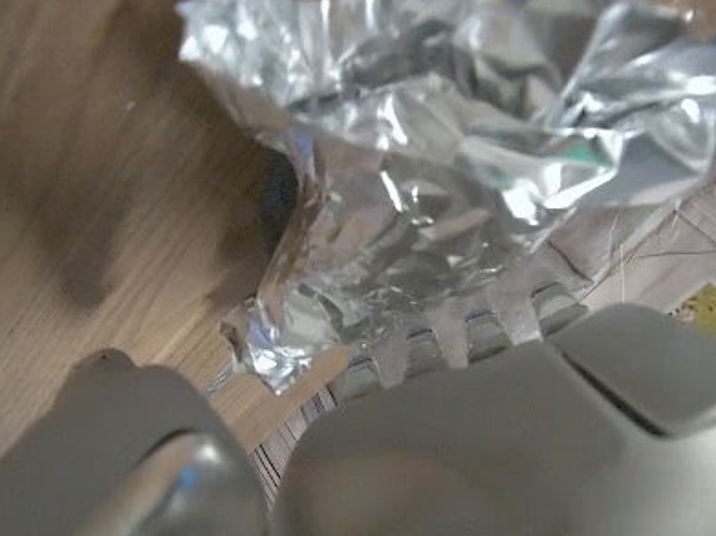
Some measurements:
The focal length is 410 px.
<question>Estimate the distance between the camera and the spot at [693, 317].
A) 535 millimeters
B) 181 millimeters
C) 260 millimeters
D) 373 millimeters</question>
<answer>D</answer>
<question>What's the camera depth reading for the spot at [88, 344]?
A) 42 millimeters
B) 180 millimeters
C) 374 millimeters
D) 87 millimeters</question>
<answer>B</answer>
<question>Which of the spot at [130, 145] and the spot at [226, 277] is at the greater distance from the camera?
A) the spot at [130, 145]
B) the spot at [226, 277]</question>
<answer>B</answer>
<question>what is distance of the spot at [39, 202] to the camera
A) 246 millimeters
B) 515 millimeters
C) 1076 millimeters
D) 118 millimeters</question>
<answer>D</answer>
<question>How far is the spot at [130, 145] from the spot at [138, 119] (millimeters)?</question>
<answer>8 millimeters.</answer>
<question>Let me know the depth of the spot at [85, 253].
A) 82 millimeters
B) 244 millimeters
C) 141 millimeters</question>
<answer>C</answer>
